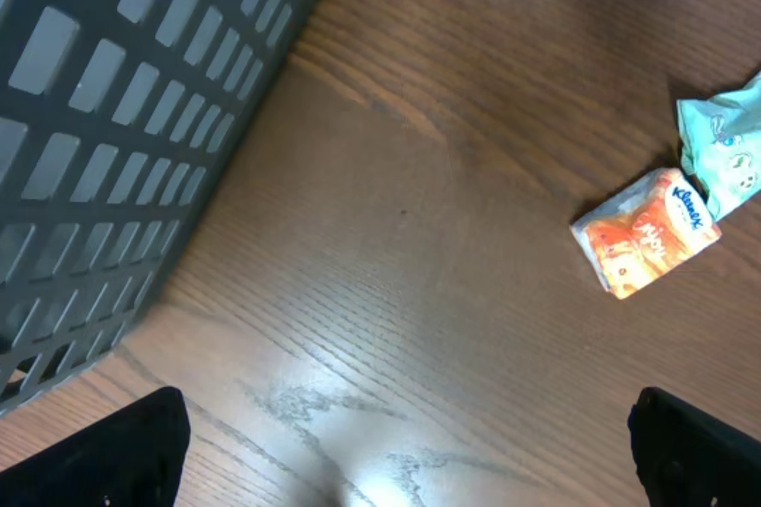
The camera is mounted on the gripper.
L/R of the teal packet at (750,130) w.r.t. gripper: right
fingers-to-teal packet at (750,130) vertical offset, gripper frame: 20 mm up
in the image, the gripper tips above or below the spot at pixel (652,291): below
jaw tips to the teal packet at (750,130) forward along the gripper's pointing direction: 199 mm
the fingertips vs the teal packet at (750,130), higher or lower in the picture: lower
